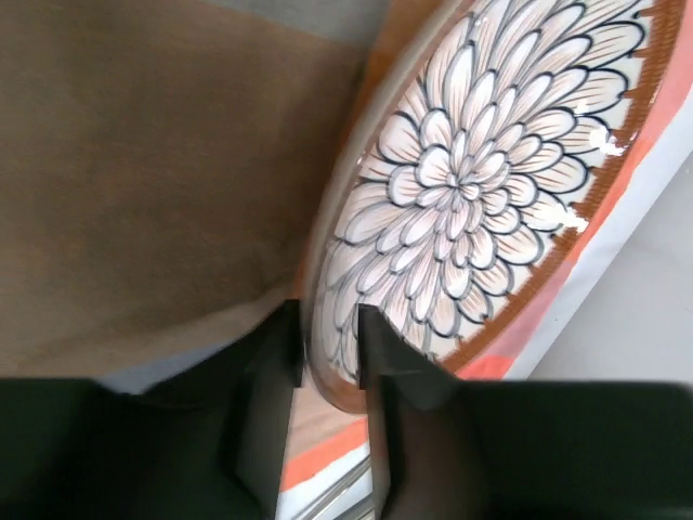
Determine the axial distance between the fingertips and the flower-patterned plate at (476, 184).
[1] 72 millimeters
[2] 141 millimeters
1
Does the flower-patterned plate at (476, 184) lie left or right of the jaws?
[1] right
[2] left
1
